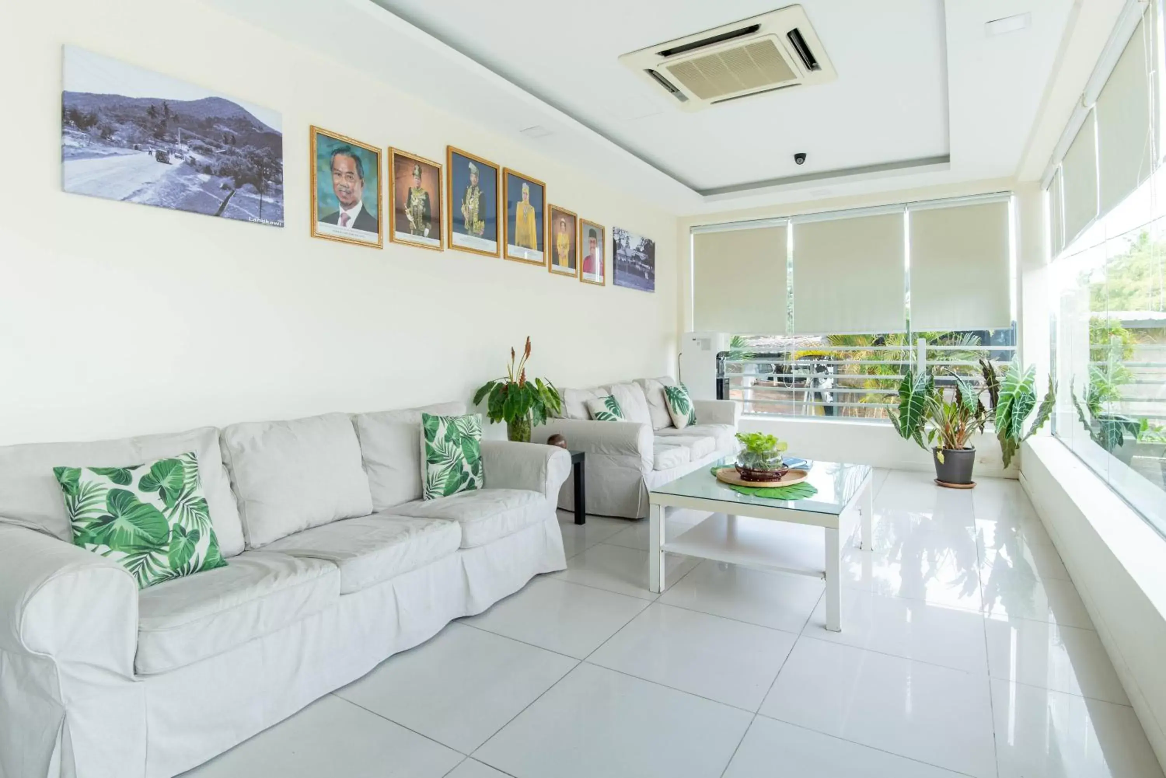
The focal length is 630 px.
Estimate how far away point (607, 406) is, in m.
4.902
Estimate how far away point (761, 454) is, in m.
3.375
